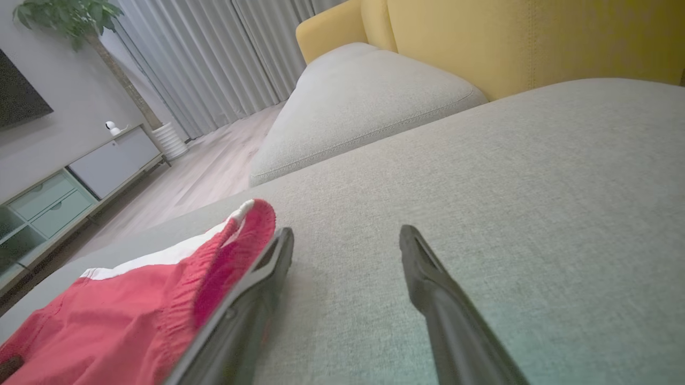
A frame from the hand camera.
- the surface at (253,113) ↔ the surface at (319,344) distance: 3.88 m
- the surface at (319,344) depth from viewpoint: 0.16 m
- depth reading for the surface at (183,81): 3.28 m
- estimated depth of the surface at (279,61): 3.23 m
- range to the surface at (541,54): 0.42 m
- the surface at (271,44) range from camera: 3.12 m
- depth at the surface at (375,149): 0.35 m
